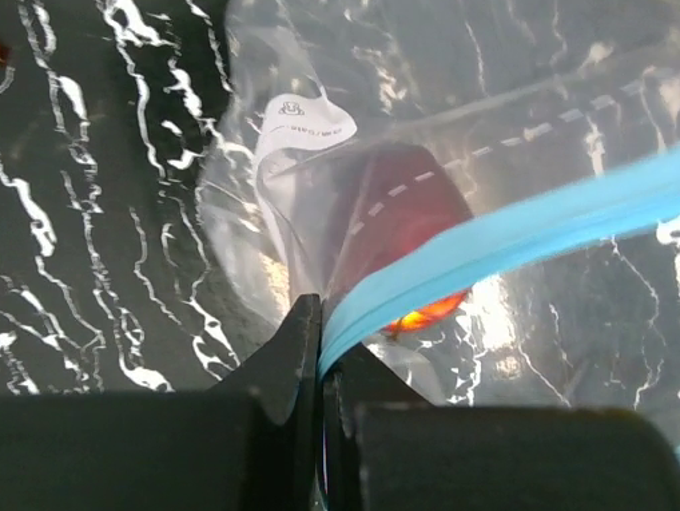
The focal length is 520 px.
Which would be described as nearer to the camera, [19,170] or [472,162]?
[472,162]

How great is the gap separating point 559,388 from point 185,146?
0.280 m

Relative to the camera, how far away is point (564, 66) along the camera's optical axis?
0.947 feet

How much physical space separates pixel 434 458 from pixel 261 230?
11.53 inches

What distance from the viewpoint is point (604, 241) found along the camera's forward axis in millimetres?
312

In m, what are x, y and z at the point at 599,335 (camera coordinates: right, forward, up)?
(0.161, 0.326, -0.049)

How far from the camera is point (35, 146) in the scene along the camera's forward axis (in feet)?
1.047

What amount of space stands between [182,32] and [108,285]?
0.546ft

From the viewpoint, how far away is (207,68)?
0.988 feet

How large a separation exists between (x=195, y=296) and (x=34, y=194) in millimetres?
122

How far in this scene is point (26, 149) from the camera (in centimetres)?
32.0

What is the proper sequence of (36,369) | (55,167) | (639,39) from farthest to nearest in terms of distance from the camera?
(36,369), (55,167), (639,39)

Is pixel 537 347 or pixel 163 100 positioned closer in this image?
pixel 163 100

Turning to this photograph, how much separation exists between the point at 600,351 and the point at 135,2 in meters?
0.351

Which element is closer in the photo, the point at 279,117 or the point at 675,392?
the point at 279,117

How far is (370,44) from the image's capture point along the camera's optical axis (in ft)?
0.959

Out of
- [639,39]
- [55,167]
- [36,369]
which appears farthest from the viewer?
[36,369]

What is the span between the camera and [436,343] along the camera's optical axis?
33.5 centimetres

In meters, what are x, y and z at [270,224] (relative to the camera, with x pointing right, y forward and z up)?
(-0.043, 0.319, 0.019)

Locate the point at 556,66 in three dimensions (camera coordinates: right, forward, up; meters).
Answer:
(0.121, 0.289, 0.105)

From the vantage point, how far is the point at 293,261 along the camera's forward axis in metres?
0.316

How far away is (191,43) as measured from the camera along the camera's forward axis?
298 millimetres

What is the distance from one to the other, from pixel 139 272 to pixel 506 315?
0.774ft
